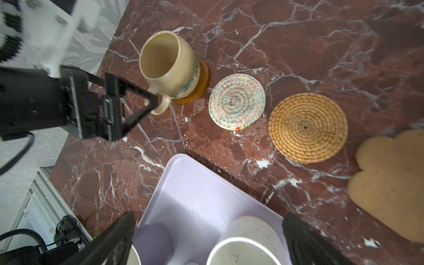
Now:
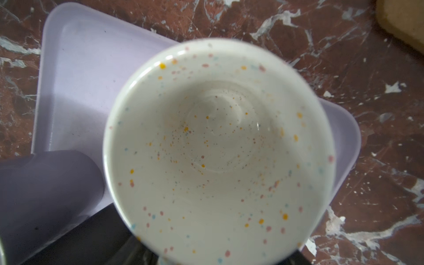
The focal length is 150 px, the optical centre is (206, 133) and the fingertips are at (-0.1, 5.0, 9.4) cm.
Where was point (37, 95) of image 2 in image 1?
[154, 190]
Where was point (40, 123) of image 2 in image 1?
[150, 205]
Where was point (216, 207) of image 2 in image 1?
out of view
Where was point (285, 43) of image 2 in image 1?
[293, 195]
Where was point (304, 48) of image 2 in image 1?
[305, 201]
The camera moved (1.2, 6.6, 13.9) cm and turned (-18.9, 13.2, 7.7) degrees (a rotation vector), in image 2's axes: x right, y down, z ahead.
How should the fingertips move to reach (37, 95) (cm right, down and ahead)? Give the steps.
Match in image 1: (154, 190)
Lens distortion: small
Without the rotation = (154, 190) rotated by (18.9, -13.2, -7.7) degrees = (122, 150)
Disparity in x = 122 - 37 = 85 px
Pixels from centre = 122 - 206 = -84 px
Depth = (focal length × move right - pixels from centre × move ahead) / disparity = (150 × 1.2 - (-84) × 13.9) / 85 = (180 - (-1167.6)) / 85 = 1347.6 / 85 = 15.9 cm
Right of the camera ≈ -17.9 cm
Down from the camera ≈ -3.8 cm
From the fingertips = (right, down, depth) - fingertips = (-17.9, -3.8, 15.9) - (-0.1, 5.0, 9.4) = (-17.8, -8.8, 6.5) cm
If I closed now, would that point be between the fingertips? no
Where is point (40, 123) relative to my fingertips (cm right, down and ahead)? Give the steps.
Match in image 1: (150, 205)
Lens distortion: small
Without the rotation = (150, 205) rotated by (18.9, -13.2, -7.7) degrees = (122, 164)
Disparity in x = 122 - 40 = 82 px
Pixels from centre = 122 - 206 = -84 px
Depth = (focal length × move right - pixels from centre × move ahead) / disparity = (150 × 1.2 - (-84) × 13.9) / 82 = (180 - (-1167.6)) / 82 = 1347.6 / 82 = 16.4 cm
Right of the camera = (x - centre x) × depth / focal length = (40 - 206) × 16.4 / 150 = -18.1 cm
Down from the camera = (y - centre y) × depth / focal length = (123 - 133) × 16.4 / 150 = -1.1 cm
From the fingertips = (right, down, depth) - fingertips = (-18.1, -1.1, 16.4) - (-0.1, 5.0, 9.4) = (-18.0, -6.1, 7.0) cm
If I closed now, would that point be between the fingertips? no
